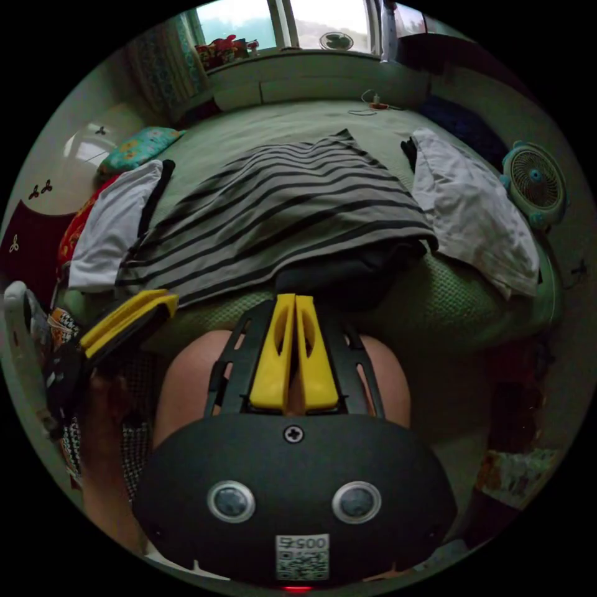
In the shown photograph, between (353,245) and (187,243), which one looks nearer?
(353,245)

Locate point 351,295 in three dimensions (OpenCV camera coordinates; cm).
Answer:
(6.0, -0.7, 19.8)

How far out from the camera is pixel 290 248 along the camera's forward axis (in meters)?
0.211

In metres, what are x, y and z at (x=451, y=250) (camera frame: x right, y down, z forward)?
(0.222, -0.074, 0.192)

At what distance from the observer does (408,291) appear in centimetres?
20.4

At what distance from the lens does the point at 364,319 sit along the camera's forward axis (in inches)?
8.45

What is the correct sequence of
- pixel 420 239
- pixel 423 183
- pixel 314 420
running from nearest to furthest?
pixel 314 420 → pixel 420 239 → pixel 423 183

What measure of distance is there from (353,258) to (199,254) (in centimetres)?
23.4

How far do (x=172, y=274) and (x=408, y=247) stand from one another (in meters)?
0.350

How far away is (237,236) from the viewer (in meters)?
0.236

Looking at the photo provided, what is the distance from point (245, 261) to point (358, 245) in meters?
0.148

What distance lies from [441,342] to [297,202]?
282mm

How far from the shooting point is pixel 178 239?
26.5 cm

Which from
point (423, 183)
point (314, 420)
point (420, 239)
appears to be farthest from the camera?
point (423, 183)

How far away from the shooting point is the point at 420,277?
203 mm

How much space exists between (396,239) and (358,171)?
0.453ft

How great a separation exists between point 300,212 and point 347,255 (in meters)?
0.078

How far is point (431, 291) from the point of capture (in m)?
0.198

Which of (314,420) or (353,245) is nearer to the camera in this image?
(314,420)

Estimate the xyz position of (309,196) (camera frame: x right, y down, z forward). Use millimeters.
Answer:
(12, -133, 199)

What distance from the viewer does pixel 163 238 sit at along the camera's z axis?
0.268m

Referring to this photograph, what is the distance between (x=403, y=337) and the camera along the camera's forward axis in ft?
0.690
